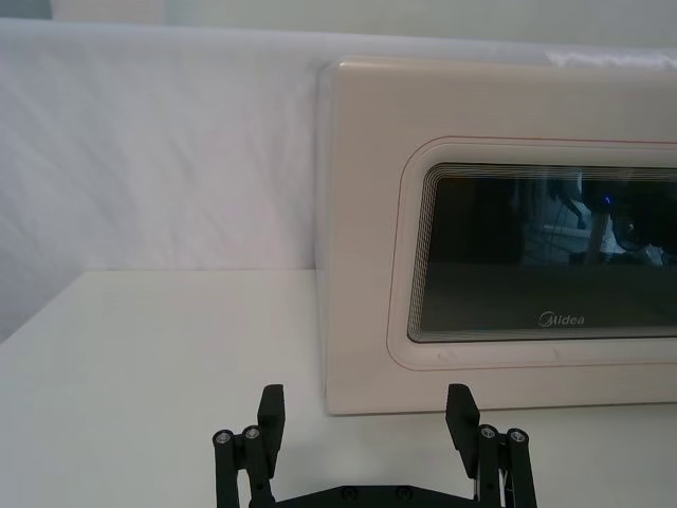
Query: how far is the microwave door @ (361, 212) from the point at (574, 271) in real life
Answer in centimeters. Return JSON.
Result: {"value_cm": 15.3}
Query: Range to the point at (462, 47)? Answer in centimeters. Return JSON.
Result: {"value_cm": 49.2}
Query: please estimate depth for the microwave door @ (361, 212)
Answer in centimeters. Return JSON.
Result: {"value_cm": 23.9}
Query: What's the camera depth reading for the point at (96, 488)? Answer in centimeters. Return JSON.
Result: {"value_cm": 27.3}
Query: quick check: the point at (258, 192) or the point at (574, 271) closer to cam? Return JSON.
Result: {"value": "point at (574, 271)"}
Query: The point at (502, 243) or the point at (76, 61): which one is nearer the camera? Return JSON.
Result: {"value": "point at (502, 243)"}
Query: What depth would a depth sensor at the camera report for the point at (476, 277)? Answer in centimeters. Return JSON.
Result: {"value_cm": 27.1}
